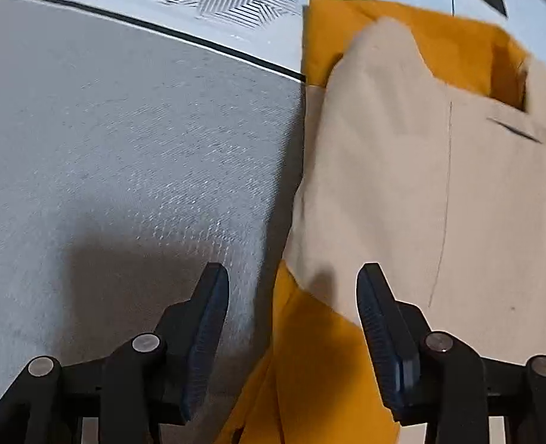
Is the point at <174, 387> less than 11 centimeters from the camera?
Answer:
yes
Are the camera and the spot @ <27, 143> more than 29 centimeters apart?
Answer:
no
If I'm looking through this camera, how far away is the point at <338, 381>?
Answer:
It's roughly 15.5 centimeters from the lens.
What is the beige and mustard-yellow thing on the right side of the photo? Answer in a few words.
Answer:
A piece of soft fabric
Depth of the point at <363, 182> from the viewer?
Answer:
Around 17.6 centimeters.
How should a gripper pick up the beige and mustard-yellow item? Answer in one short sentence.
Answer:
Pinch a raised fold or edge gently and lift it slowly.
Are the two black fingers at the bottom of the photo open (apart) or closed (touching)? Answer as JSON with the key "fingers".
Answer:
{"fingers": "open"}
